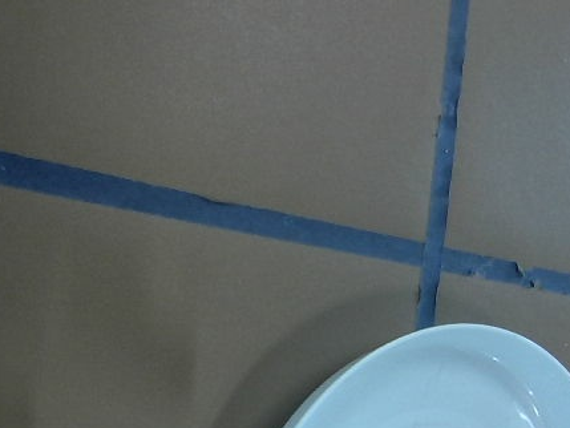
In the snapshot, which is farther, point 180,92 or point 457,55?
point 457,55

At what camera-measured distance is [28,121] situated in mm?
181

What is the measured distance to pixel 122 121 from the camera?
195 millimetres

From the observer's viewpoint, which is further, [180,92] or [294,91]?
[294,91]

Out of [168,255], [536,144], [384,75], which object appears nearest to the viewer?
[168,255]

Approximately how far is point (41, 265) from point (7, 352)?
27 millimetres

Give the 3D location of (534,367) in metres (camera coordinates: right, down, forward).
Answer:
(0.103, 0.064, 0.260)

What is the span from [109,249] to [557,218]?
204 mm

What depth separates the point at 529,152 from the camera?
28.4 centimetres

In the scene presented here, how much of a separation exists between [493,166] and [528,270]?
0.161 feet

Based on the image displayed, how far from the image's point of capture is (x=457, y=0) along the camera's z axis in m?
0.27

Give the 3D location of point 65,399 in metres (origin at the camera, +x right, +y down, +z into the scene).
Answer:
(-0.067, 0.056, 0.181)

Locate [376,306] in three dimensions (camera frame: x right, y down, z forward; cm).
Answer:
(3.5, 3.6, 23.9)

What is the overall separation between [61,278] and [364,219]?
0.11 meters

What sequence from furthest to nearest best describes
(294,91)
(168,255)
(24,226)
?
(294,91), (168,255), (24,226)

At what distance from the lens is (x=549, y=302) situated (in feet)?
0.94

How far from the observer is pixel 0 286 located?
174 mm

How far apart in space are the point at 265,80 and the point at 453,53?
0.09 m

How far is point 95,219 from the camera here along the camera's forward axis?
18.9 centimetres

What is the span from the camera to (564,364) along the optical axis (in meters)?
0.29

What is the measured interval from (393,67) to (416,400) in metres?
0.13

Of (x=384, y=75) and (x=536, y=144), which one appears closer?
(x=384, y=75)

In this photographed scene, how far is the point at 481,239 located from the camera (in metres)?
0.27
